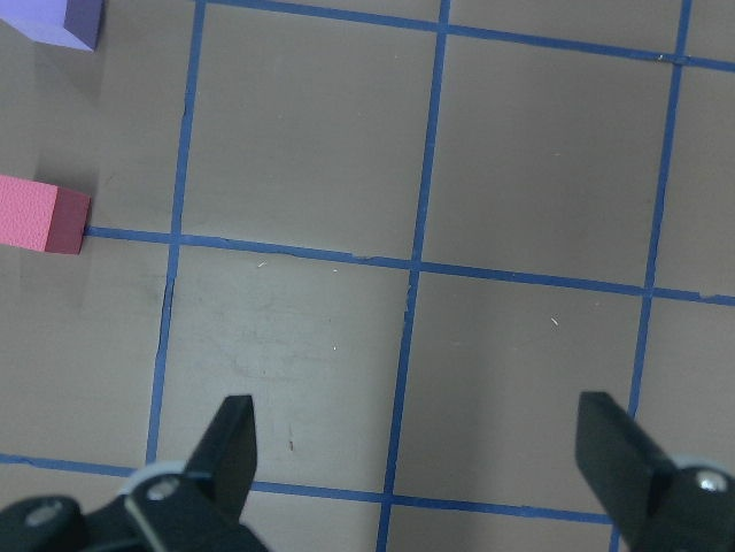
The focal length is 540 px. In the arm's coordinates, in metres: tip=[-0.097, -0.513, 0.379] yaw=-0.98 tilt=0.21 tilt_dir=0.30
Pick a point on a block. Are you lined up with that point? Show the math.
Block: at (41, 215)
Going straight down, the gripper lands at: (375, 311)
Gap right in the picture ~ -0.291 m
Gap up in the picture ~ 0.092 m
Picture right, in the arm's axes = (cos(yaw), sin(yaw)) = (cos(-0.98), sin(-0.98)) = (0.557, -0.830)
Picture up, in the arm's axes = (-sin(yaw), cos(yaw)) = (0.830, 0.557)
Move = gap right * picture right + gap up * picture up = -0.291 * (0.557, -0.830) + 0.092 * (0.830, 0.557) = (-0.086, 0.293) m
New position = tip + move = (-0.097, -0.513) + (-0.086, 0.293) = (-0.183, -0.220) m
Length of the move = sqrt((-0.086)**2 + 0.293**2) = 0.305 m
Lined up (within 0.02 m)? 0.305 >= 0.02, so no
